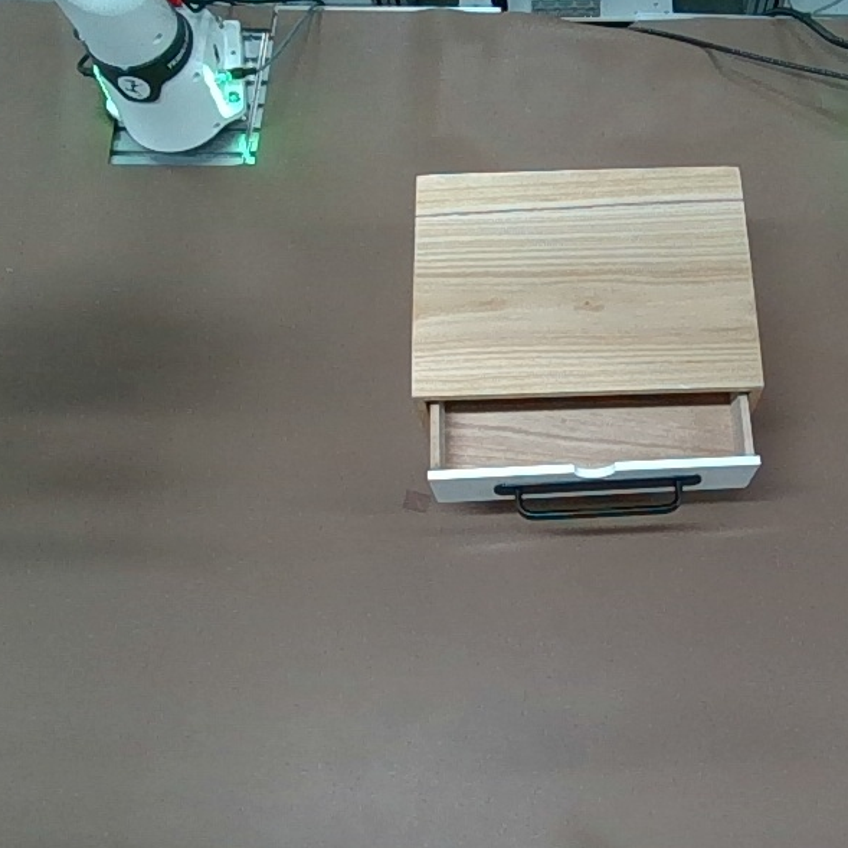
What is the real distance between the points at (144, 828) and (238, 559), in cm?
30.0
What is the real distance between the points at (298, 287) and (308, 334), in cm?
7.1
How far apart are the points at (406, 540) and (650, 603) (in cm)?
29.2
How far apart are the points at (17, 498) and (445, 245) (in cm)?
60.3
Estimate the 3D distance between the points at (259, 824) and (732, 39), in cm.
118.5
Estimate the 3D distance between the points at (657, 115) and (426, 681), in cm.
80.6
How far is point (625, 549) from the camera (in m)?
1.092
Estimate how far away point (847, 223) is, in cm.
123.3
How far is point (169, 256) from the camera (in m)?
1.223
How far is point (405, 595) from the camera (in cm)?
107.5
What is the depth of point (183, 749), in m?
1.018
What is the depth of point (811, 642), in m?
1.057
